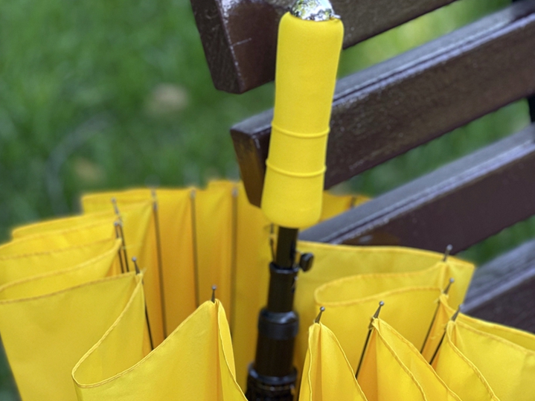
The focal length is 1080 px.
Judging by eye, the black metal shaft at (277,336) is 71 cm from the camera.
The camera is separated from the yellow handle grip at (300,120) by 63 cm.
The umbrella rib at (234,256) appears at a camera distance of 80 cm.
The umbrella rib at (234,256) lies at a distance from the black metal shaft at (277,336) of about 11 cm.
Going straight from the yellow handle grip at (300,120) to the spot at (31,396) covers 24 cm.
The spot at (31,396) sits 68 cm from the camera.
Of the spot at (219,36) and the spot at (250,254), the one nearer the lens is the spot at (219,36).
